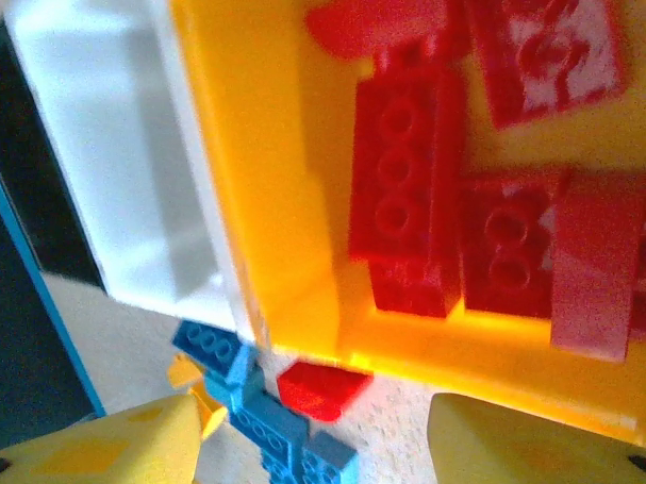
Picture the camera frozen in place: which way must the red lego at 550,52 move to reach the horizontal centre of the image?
left
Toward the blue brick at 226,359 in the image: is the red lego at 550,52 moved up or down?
down
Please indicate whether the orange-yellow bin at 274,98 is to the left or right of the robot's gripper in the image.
left
